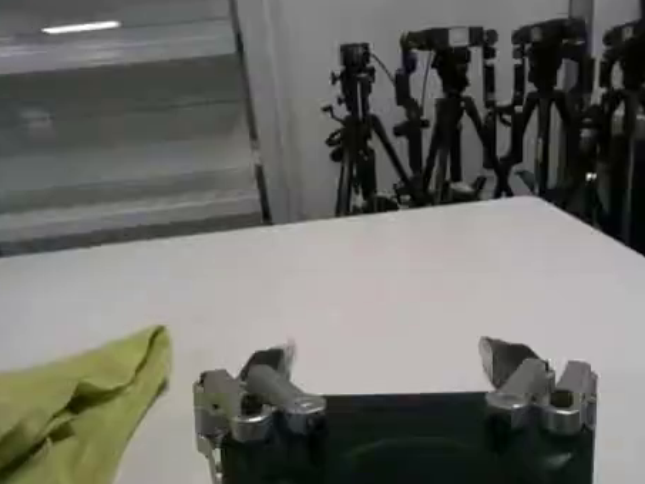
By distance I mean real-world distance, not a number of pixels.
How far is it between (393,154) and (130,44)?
0.666 meters

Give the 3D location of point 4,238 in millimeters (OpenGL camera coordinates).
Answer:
(-733, 7, -1188)

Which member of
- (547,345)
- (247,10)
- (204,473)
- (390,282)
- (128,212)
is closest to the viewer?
(204,473)

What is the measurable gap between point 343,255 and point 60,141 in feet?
4.093

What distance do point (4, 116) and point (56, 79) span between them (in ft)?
0.616

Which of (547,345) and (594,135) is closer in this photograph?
(547,345)

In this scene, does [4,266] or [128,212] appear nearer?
[4,266]

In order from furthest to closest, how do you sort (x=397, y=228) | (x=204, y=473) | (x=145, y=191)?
1. (x=145, y=191)
2. (x=397, y=228)
3. (x=204, y=473)

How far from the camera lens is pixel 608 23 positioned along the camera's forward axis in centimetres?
156.1

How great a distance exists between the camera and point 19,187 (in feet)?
5.025

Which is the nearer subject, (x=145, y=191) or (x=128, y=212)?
(x=128, y=212)

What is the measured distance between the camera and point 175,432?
0.318 m

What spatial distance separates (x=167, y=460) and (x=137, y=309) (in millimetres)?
242

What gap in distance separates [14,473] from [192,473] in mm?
112

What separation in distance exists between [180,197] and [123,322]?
0.821 m

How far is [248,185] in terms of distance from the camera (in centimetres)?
129.9

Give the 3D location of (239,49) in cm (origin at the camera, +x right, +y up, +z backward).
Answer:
(-16.0, 38.1, -96.6)

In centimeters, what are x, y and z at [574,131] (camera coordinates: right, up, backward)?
(65.6, 28.8, -116.0)

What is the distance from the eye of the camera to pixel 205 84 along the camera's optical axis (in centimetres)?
143.9

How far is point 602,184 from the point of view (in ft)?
4.091

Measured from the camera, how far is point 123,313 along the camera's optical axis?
50.1 cm

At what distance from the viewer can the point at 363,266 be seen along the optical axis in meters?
0.534

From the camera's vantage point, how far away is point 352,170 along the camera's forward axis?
1.246 meters
